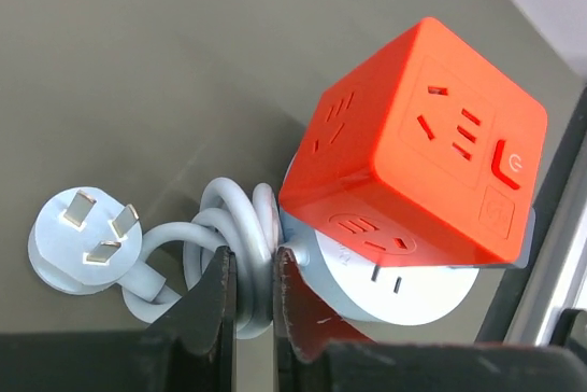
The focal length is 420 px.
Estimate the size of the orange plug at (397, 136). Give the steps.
Actual size ~ 7.9 cm
Edges: (324, 95), (528, 211)
Size in pixels = sqrt((528 - 324)**2 + (211 - 95)**2) = 235 px
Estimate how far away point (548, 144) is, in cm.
27.7
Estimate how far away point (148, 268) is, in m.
0.159
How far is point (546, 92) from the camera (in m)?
0.282
